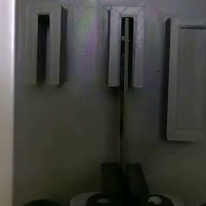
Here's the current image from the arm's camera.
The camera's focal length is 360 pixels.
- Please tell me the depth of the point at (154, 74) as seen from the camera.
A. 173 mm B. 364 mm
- A.
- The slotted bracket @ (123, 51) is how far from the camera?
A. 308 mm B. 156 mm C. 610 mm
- B.
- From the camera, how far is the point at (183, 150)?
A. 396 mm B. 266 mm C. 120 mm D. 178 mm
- D.
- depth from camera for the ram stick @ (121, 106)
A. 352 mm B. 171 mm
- B.
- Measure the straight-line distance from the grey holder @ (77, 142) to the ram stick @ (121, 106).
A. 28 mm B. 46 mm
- A.
